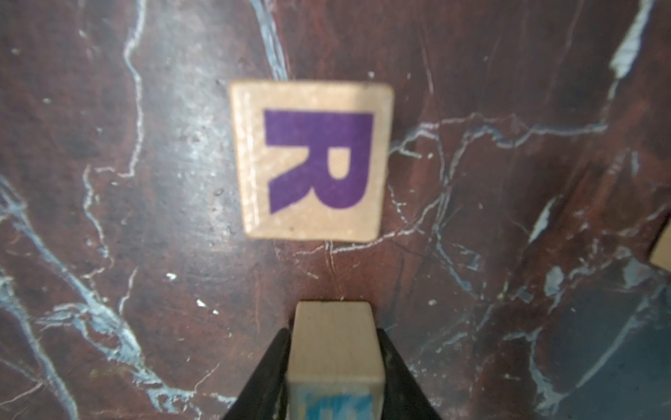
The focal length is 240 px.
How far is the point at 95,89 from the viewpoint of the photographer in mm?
67

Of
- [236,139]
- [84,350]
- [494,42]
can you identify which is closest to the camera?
[236,139]

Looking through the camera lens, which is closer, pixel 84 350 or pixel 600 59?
pixel 600 59

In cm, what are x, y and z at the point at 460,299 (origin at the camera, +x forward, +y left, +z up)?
(9.6, -5.3, -3.5)

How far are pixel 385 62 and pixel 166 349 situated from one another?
136mm

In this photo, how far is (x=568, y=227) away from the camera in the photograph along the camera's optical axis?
85 millimetres

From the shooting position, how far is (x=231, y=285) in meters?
0.092

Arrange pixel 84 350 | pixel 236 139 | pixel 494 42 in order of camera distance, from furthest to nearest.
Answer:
pixel 84 350
pixel 494 42
pixel 236 139

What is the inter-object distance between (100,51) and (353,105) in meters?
0.074

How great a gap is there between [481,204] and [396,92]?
0.152 feet

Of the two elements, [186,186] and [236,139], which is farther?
[186,186]

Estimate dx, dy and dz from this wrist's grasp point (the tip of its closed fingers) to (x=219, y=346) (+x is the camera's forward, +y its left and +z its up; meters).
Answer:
(0.008, 0.049, -0.007)

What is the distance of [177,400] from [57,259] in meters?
0.081

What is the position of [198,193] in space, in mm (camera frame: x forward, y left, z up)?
(79, 44, 4)

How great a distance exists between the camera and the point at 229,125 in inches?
2.80

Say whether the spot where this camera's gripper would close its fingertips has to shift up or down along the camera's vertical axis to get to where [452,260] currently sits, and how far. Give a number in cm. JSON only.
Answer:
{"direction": "up", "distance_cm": 3.1}

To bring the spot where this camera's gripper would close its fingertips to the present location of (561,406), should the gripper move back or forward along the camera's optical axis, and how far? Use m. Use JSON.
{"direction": "forward", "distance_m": 0.027}

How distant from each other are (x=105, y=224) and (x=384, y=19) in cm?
10.8

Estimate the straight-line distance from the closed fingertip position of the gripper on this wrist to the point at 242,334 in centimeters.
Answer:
3.9

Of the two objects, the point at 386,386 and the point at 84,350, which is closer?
the point at 386,386

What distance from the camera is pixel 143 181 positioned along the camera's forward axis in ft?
0.252

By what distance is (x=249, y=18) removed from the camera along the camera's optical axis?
0.203 ft

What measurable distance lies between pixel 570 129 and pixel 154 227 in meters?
0.140

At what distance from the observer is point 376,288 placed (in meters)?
0.094

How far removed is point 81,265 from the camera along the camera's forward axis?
0.088 metres

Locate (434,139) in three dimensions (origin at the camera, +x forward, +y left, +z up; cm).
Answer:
(7.3, -3.3, 1.9)

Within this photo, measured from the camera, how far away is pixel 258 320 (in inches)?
3.87
